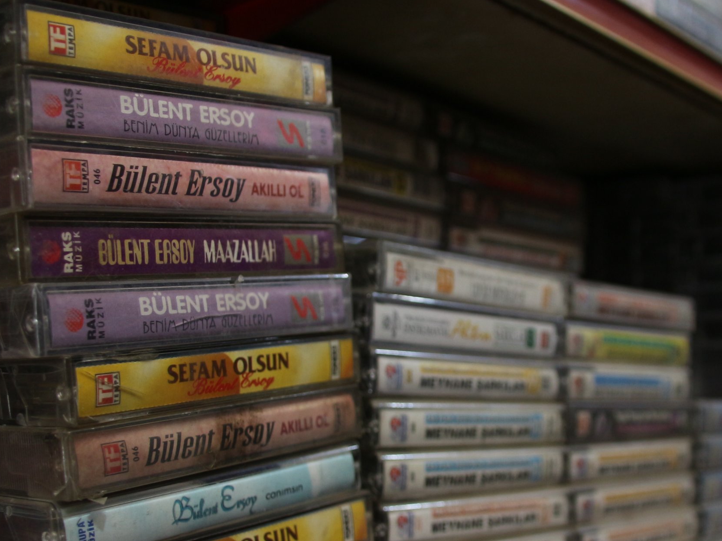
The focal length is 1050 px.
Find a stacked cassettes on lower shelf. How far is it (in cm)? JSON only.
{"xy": [461, 438], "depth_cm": 35.6}
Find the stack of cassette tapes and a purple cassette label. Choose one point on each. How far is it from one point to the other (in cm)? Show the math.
Stack of cassette tapes: at (130, 371), depth ≈ 26.7 cm
Purple cassette label: at (175, 251), depth ≈ 28.2 cm
Offset in the image plane ≈ 3.3 cm
Depth offset = 28.2 - 26.7 = 1.5 cm
Distance = sqrt(offset in the image plane^2 + depth offset^2) = sqrt(3.3^2 + 1.5^2) = 3.6 cm
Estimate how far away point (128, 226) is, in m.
0.273
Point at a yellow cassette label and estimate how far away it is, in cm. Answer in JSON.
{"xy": [170, 58], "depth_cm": 28.2}
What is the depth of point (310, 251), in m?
0.314
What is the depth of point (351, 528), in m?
0.321
